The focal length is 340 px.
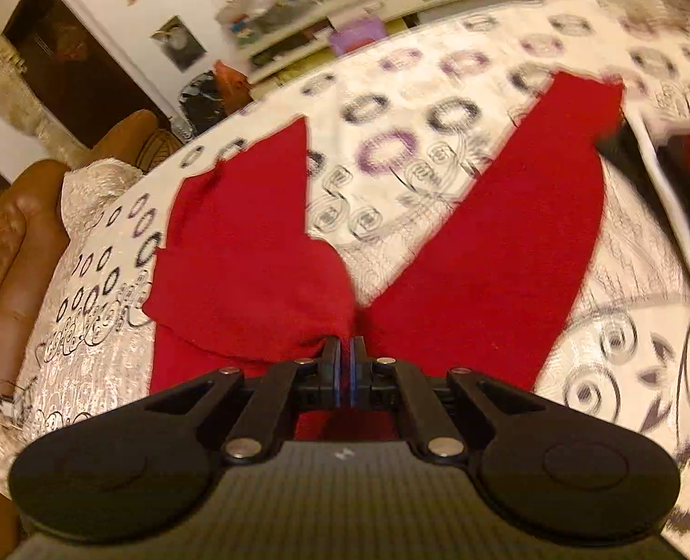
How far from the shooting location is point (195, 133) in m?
1.871

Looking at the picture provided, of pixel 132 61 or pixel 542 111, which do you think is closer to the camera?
pixel 542 111

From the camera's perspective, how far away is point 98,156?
1143 mm

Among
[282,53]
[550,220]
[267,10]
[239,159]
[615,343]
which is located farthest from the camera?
[282,53]

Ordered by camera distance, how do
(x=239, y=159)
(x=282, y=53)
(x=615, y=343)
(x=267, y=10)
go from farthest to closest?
(x=282, y=53), (x=267, y=10), (x=239, y=159), (x=615, y=343)

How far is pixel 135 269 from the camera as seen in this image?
1.493 ft

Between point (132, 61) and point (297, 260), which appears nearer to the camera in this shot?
point (297, 260)

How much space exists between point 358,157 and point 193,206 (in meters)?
0.253

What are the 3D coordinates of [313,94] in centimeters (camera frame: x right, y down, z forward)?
(-4.9, -28.7, 47.5)

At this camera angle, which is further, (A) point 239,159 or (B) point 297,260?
(A) point 239,159

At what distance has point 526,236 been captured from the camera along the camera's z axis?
0.206 m

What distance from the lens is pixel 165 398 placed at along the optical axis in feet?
0.240

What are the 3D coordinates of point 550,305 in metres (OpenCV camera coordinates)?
(0.123, 0.016, 0.178)

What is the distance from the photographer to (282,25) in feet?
4.713

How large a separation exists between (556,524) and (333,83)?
0.553 metres

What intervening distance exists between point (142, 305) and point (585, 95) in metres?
0.558

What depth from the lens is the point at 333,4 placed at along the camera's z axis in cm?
133.4

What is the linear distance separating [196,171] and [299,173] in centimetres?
27.6

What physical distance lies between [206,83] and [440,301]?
2148 mm

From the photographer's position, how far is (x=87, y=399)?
0.361 metres

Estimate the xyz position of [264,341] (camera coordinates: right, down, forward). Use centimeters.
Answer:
(-5.7, 4.3, 23.5)

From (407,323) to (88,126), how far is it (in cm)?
299.3

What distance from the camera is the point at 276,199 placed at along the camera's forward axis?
355mm
